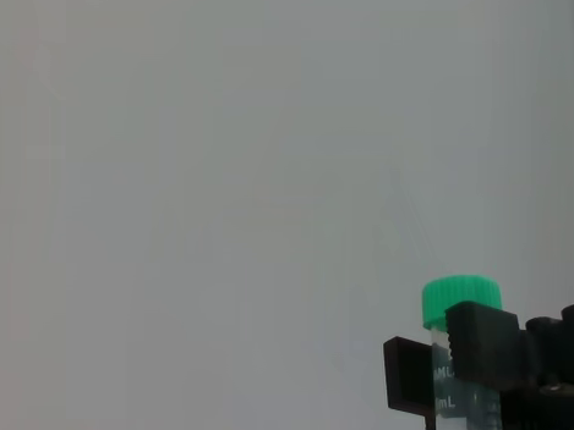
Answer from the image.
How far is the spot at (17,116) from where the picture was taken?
Looks like 16.2 inches.

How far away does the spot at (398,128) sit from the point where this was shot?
The camera is 22.1 inches from the spot at (398,128).

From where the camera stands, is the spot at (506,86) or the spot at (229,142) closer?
That's the spot at (229,142).

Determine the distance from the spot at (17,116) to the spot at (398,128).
About 10.8 inches, straight-line.

